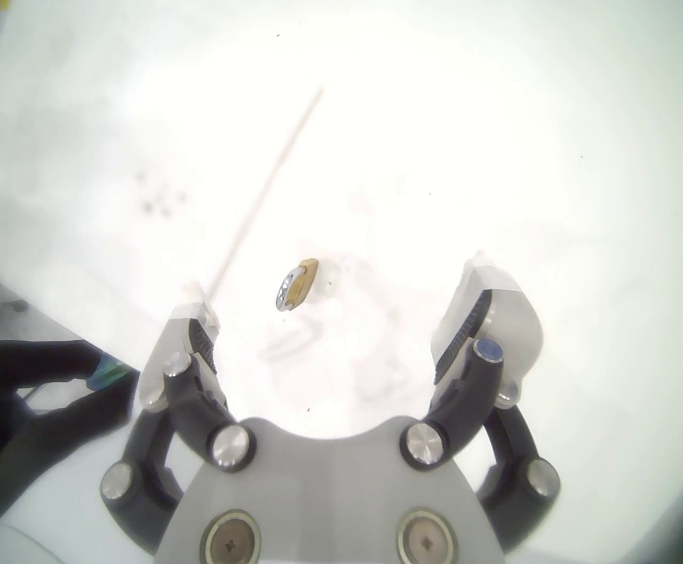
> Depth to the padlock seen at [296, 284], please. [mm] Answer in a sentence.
The depth is 220 mm.
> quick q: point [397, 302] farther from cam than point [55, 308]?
No
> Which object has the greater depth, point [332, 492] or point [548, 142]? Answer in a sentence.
Point [548, 142] is further away.
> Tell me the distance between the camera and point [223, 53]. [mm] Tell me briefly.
Depth: 238 mm.
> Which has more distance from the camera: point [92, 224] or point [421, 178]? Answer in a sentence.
Point [92, 224] is further away.
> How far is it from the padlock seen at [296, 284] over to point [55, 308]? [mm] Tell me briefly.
approx 357 mm
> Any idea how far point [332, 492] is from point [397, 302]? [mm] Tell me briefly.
approx 195 mm
